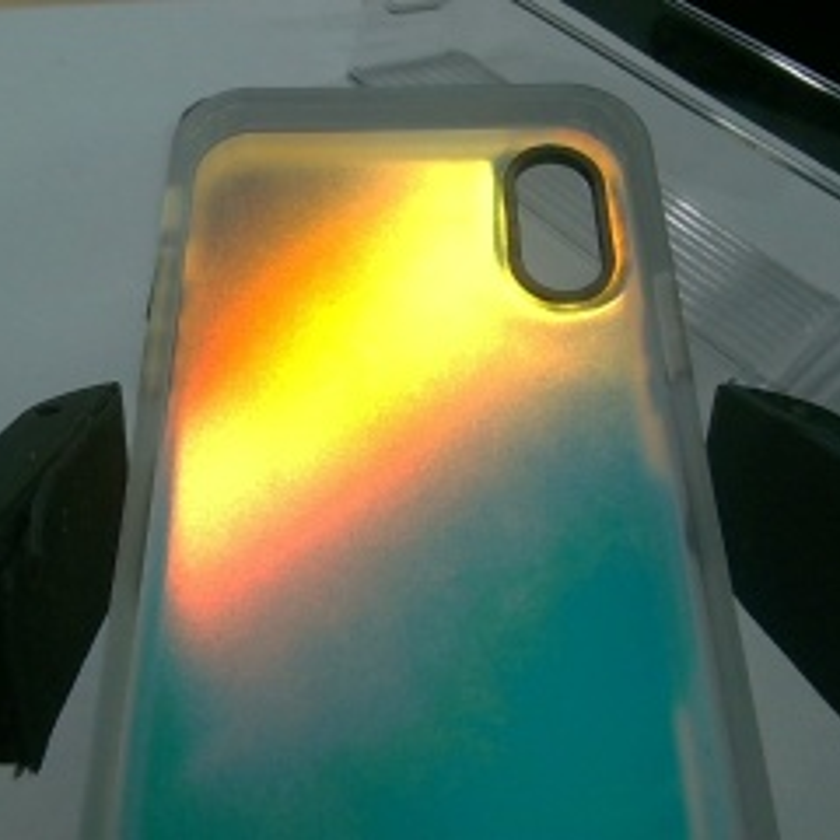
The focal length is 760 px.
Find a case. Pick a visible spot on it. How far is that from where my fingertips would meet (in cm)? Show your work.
Where the fingertips would meet: pixel (404, 463), depth ~ 11.2 cm
Case: pixel (421, 635), depth ~ 7.7 cm
Ahead = object depth - fingertip depth = 7.7 - 11.2 = -3.5 cm
Right of the fingertips ~ -0.2 cm
Down from the fingertips ~ 1.5 cm
Straight-line distance = sqrt(ahead**2 + right**2 + down**2) = sqrt((-3.5)**2 + (-0.2)**2 + 1.5**2) = 3.8 cm
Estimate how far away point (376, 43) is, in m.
0.392
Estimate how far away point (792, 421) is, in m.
0.083
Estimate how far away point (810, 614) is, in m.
0.081
